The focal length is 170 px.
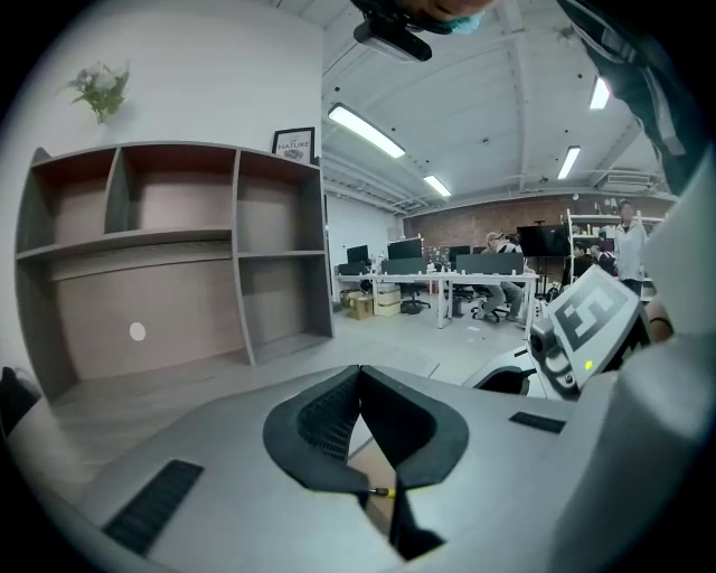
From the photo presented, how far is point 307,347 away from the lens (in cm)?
47.0

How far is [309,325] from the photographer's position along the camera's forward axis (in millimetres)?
615

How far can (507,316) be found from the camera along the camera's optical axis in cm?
226.2

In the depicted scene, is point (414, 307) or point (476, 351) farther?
point (414, 307)

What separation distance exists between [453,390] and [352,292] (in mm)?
3345

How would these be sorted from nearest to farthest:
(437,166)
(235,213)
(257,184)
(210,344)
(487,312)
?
(235,213), (210,344), (257,184), (487,312), (437,166)

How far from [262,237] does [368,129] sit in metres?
1.883

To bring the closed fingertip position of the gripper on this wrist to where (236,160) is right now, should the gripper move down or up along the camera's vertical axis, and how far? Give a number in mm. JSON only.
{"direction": "up", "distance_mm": 362}

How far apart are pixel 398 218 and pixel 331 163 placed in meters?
3.325

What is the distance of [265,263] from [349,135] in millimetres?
2606

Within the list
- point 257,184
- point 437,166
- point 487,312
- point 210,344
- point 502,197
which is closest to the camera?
point 210,344

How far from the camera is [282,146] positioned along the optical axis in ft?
1.561

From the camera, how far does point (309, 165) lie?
45.5cm

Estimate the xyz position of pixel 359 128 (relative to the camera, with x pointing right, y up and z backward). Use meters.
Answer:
(0.028, 1.702, -1.444)

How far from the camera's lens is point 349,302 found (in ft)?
10.617

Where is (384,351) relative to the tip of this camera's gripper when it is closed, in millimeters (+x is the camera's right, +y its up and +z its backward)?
(64, -125, -319)

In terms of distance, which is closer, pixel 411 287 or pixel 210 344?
pixel 210 344

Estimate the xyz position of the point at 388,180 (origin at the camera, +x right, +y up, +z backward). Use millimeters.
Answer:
(705, 2323, -3387)

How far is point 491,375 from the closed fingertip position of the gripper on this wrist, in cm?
14.7

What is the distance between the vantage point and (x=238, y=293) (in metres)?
0.348

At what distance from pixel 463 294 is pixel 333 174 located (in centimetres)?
394.0

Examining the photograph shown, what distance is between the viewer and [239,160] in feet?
1.153

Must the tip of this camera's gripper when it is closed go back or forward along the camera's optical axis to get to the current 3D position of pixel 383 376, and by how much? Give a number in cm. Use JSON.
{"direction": "back", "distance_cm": 1.8}

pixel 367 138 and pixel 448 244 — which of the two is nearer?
pixel 367 138

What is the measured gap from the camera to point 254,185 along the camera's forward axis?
1.494ft

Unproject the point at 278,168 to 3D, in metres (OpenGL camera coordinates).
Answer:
(-0.244, 0.361, -0.435)

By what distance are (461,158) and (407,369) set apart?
12.585ft
